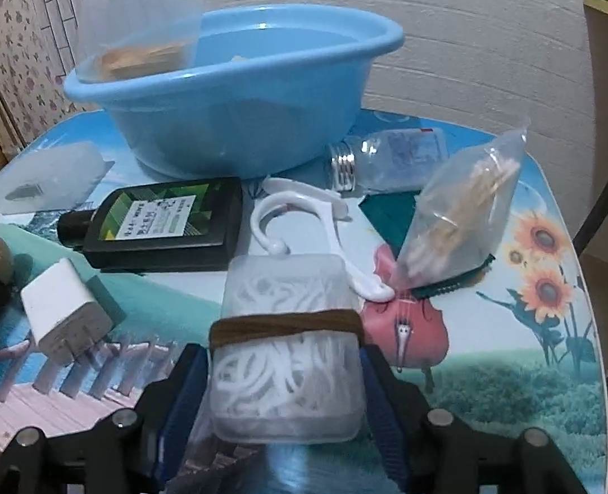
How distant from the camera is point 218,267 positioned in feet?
0.581

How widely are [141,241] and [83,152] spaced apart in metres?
0.137

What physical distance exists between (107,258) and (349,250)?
134 mm

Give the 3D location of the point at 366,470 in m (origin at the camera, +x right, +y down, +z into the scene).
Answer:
(0.025, 0.084, 0.110)

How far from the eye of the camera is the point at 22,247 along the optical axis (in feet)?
0.658

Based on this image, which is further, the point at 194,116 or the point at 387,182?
the point at 387,182

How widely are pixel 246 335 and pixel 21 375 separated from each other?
13.8 centimetres

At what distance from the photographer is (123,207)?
18.4cm

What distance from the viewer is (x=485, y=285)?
16.8 cm

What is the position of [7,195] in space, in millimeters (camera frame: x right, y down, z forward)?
(-257, -49, 215)

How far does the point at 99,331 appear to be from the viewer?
5.75 inches

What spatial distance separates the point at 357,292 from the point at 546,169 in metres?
0.777

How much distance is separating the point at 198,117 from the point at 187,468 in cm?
16.8

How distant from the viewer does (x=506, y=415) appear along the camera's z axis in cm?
11.9

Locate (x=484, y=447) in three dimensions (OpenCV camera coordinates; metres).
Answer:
(0.045, 0.048, 0.066)

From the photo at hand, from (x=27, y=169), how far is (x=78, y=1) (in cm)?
91.3

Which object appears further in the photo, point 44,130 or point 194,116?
point 44,130

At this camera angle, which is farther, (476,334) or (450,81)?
(450,81)

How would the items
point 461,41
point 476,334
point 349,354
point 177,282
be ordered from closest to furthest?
point 349,354
point 476,334
point 177,282
point 461,41

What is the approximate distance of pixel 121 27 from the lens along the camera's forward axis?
15.2cm

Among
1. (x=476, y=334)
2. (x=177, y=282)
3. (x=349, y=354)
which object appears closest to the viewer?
(x=349, y=354)

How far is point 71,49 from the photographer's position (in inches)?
31.99

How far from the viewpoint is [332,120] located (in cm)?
21.1
